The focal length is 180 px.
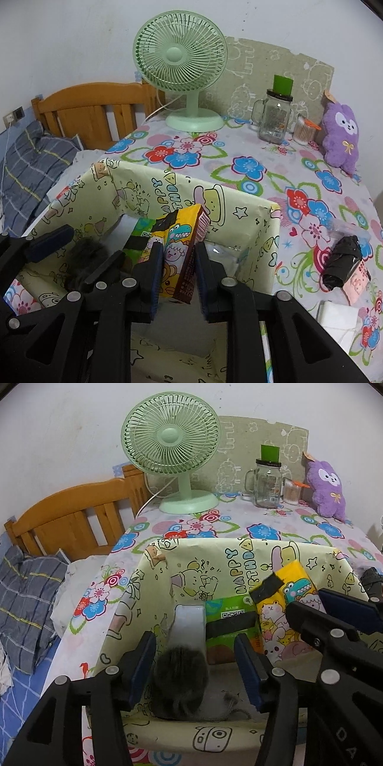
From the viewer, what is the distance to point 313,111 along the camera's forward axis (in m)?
0.460

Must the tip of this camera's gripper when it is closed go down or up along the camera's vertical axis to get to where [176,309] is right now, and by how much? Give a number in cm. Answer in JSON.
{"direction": "down", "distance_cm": 7.9}

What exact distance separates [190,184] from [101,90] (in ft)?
2.348

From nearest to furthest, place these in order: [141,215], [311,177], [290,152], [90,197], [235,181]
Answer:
[90,197], [141,215], [235,181], [311,177], [290,152]

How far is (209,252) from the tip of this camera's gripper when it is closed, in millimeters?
83

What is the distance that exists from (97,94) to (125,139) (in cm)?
40.9

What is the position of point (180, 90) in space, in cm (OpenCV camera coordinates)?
(-2.2, -24.5, 38.8)

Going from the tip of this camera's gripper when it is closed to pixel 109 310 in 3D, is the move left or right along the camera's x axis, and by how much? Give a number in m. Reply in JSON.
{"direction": "left", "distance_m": 0.023}

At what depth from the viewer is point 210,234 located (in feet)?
0.641

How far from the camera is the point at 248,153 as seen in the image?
0.404 m

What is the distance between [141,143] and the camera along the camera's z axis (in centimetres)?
42.3

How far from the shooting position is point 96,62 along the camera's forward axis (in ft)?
1.812

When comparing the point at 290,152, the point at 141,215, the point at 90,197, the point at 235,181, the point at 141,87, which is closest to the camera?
the point at 90,197

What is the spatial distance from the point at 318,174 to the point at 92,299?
480 millimetres

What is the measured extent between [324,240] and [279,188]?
12.9 centimetres

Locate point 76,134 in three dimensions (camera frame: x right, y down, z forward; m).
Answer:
(-0.626, -0.322, 0.817)

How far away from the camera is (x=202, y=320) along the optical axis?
0.502 feet

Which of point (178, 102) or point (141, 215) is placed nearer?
point (141, 215)

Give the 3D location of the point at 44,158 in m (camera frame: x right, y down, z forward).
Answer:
(-0.703, -0.174, 0.652)

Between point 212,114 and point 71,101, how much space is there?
71.6cm

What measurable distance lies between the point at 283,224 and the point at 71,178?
0.529 metres

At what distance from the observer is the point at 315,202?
295 millimetres

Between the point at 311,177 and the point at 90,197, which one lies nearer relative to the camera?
the point at 90,197

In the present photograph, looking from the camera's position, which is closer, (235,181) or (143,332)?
(143,332)

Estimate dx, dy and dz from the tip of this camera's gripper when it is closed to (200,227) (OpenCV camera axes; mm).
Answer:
(15, -18, 3)

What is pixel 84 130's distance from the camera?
0.790 m

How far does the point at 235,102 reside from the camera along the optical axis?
0.551 meters
